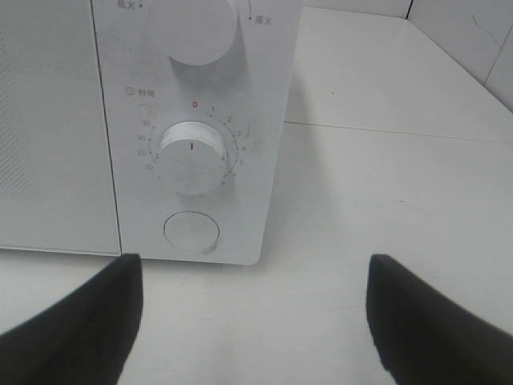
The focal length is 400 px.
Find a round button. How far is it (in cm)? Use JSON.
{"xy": [189, 230], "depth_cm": 26.3}
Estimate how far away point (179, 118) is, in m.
0.21
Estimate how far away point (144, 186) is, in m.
0.24
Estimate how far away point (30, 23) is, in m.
0.19
